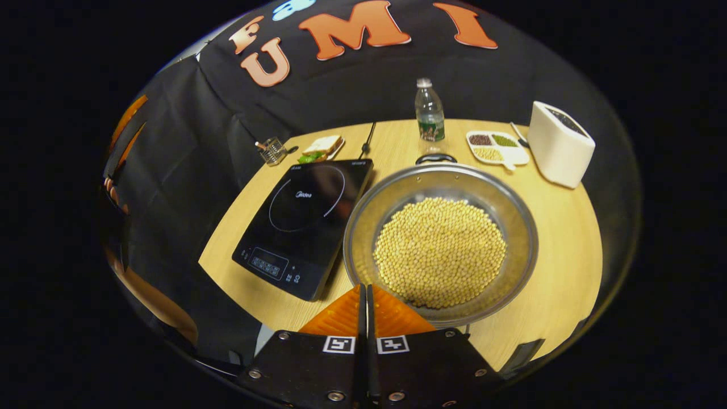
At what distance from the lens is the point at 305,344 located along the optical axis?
0.061 m

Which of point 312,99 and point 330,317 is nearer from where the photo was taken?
point 330,317

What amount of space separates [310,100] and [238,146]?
0.485 m

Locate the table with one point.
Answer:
[568,238]

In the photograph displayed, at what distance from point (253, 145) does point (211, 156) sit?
0.323 m

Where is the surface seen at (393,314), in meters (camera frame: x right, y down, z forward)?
(0.019, 0.063, 0.097)

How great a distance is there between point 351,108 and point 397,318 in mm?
825

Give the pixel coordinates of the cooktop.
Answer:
[303, 218]

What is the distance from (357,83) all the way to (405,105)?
215mm

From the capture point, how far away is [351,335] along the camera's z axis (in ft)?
0.261

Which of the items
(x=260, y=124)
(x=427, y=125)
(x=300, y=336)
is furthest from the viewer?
(x=260, y=124)

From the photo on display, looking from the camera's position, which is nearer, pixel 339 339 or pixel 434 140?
pixel 339 339

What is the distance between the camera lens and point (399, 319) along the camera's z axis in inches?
3.62

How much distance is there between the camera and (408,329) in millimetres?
81

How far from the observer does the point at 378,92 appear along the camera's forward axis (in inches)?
21.74

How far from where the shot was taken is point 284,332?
6.8cm

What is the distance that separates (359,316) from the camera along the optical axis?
9.8cm

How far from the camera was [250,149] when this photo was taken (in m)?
0.805

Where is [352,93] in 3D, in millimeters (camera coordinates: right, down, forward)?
(-34, -583, 583)
